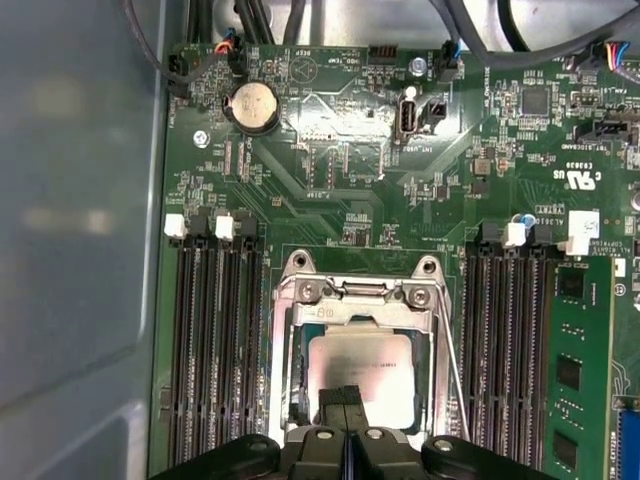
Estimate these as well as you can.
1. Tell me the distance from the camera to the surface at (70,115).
11.6 cm.
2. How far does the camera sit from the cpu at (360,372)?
16.3 cm.
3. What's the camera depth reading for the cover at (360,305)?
16.5 cm.
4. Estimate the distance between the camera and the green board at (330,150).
17.5 cm.
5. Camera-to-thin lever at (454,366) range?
16.7 cm.
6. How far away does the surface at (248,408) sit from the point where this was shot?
17.1 cm.
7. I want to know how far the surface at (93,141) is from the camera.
12.9 cm.
